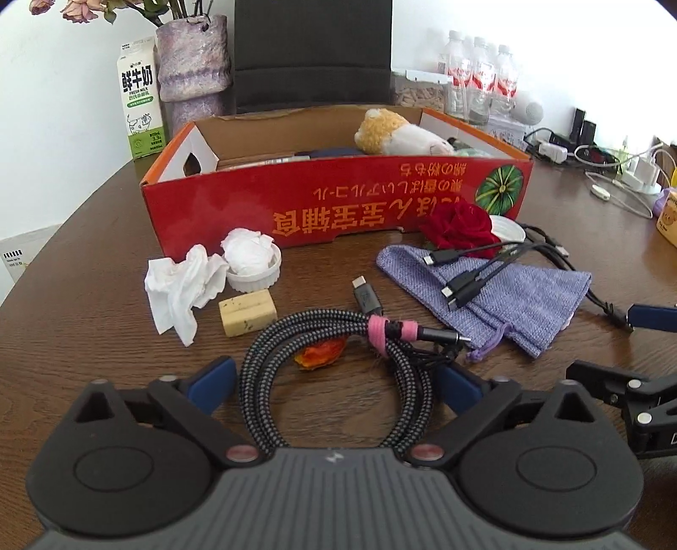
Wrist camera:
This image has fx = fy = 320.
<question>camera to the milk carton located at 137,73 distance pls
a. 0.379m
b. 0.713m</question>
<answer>a.</answer>
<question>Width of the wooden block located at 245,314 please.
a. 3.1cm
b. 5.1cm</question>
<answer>a.</answer>
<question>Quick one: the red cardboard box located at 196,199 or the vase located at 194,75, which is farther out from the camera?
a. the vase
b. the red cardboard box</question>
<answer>a.</answer>
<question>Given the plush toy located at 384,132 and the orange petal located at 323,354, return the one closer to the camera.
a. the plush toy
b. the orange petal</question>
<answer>b.</answer>
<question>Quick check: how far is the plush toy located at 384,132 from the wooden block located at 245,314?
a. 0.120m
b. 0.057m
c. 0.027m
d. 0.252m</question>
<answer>d.</answer>
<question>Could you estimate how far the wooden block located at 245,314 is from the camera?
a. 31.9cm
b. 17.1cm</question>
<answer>b.</answer>
